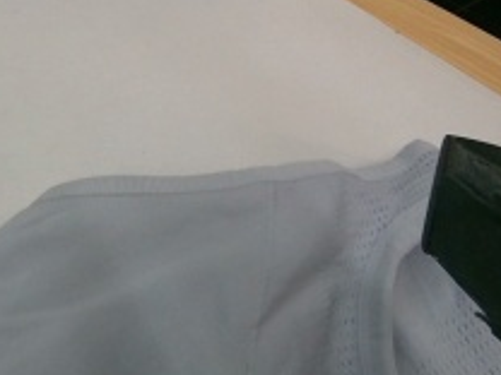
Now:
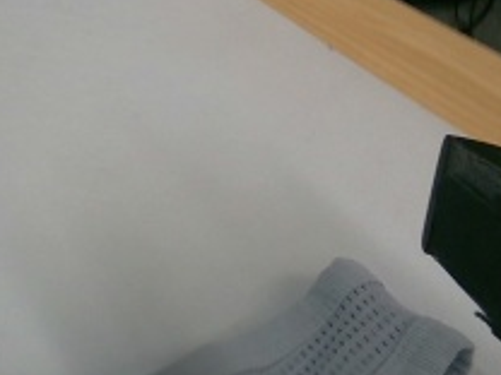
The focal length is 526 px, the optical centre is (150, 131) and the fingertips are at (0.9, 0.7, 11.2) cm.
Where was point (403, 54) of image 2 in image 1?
[454, 47]
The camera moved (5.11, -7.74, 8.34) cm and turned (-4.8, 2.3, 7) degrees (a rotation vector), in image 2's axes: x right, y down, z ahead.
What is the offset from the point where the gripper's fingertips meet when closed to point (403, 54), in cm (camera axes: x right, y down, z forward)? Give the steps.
In image 1: (454, 47)
Lens distortion: small
Without the rotation = (454, 47) rotated by (4.8, -2.3, -7) degrees = (417, -32)
Disparity in y = -32 - 54 = -86 px
Pixels from centre = -32 - 131 = -163 px
Depth = (focal length * move down - pixels from centre * move ahead) / disparity = (526 * (-7.74) - (-163) * 8.34) / (-86) = (-4071.24 - (-1359.42)) / (-86) = -2711.82 / (-86) = 31.5 cm
Right of the camera = (x - centre x) * depth / focal length = (403 - 150) * 31.5 / 526 = 15.2 cm
Down from the camera = (y - centre y) * depth / focal length = (54 - 131) * 31.5 / 526 = -4.6 cm
From the fingertips = (right, down, depth) - fingertips = (15.2, -4.6, 31.5) - (0.9, 0.7, 11.2) = (14.3, -5.3, 20.3) cm
If I closed now, would that point be between the fingertips? no
